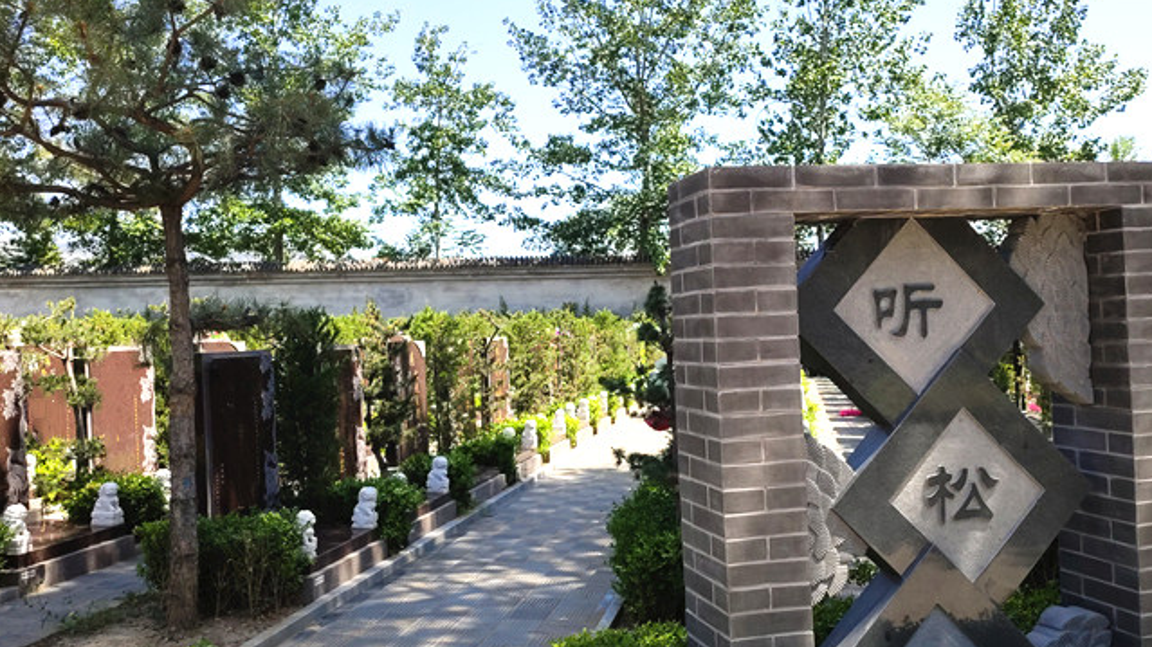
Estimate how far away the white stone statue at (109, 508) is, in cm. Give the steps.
Endpoints: (107, 481), (107, 528)
Real span ≈ 33.4 cm
Apparent span = 528 - 481 = 47 px
Focal length ≈ 1130 px
Distance = focal length · real span / apparent span = 1130 · 33.4 / 47 = 803.0 cm
